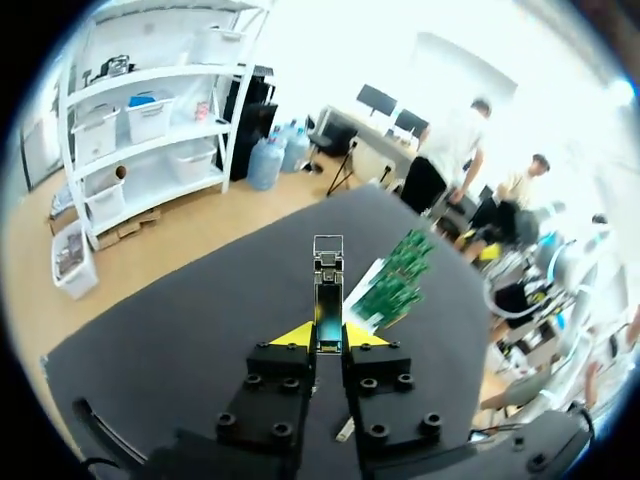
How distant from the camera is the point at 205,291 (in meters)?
0.289

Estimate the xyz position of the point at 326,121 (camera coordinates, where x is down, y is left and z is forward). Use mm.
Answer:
(-1701, 34, 2559)

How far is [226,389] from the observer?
206 millimetres

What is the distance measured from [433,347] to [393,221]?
1.430 ft

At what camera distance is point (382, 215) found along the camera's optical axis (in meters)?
0.694

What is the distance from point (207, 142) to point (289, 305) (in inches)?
57.32

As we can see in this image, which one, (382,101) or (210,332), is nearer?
(210,332)

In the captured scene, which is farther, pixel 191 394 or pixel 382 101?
pixel 382 101

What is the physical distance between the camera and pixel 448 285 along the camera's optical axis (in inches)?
22.77

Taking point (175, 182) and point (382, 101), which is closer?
point (175, 182)

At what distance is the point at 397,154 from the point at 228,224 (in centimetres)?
225.8

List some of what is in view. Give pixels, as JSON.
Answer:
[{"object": "module", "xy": [328, 286]}]

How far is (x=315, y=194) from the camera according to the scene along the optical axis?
203.9 cm

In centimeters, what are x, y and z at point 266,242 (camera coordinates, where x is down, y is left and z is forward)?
(-0.4, 12.6, 41.2)

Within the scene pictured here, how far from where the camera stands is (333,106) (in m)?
2.322

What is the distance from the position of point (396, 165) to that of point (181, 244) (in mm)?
2602

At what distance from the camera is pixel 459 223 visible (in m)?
2.232

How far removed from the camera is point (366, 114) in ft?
8.585
